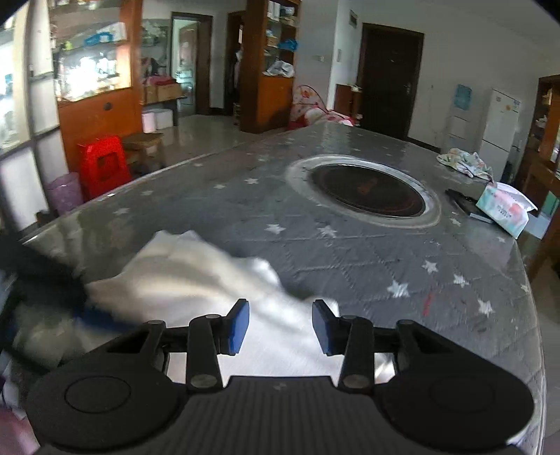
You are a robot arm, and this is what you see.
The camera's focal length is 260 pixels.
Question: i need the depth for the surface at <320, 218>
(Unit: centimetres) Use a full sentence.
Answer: The distance between the lens and the surface at <320, 218> is 35.9 cm.

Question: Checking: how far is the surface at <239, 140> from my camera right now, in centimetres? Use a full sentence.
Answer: The depth of the surface at <239, 140> is 301.5 cm.

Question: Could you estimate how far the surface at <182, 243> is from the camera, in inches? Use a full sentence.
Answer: In camera coordinates, the surface at <182, 243> has a depth of 9.9 in.

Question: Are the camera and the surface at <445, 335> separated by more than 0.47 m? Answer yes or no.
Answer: no

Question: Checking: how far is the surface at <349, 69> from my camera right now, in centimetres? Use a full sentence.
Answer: Looking through the camera, the surface at <349, 69> is about 341.1 cm away.

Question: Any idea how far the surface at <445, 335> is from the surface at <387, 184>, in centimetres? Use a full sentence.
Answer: The direct distance between the surface at <445, 335> and the surface at <387, 184> works out to 36.5 cm.

